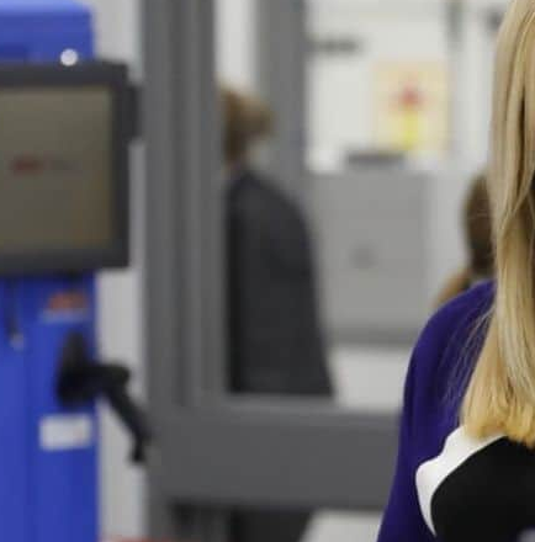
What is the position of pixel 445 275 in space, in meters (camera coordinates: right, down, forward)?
(0.40, 0.01, 10.16)

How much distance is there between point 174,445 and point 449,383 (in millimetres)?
6426

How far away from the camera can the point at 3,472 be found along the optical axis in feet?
24.7

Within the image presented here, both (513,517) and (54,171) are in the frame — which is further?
(54,171)

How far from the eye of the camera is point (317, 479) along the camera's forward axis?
9989mm

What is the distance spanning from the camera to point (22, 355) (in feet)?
24.8

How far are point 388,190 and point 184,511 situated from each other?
88 centimetres

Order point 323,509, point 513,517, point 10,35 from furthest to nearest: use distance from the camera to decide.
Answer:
point 323,509 → point 10,35 → point 513,517

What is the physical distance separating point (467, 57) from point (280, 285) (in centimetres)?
67

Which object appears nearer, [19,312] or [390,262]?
[19,312]

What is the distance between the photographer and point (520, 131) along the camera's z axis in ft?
12.4

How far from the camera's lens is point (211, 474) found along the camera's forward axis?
1020 centimetres

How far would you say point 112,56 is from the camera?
10173mm

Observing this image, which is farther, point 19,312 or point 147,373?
point 147,373

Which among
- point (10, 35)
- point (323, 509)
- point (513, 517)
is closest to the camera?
point (513, 517)

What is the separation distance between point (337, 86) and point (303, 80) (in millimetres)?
90

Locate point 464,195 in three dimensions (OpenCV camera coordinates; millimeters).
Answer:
(435, -168, 9988)

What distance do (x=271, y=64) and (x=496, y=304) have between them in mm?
6527

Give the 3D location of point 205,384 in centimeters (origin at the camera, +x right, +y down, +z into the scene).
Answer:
(-14, 26, 1034)

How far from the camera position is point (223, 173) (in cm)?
1028

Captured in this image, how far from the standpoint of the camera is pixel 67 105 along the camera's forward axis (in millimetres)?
7589

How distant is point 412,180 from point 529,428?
6532 mm

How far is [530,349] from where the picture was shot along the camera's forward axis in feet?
12.2
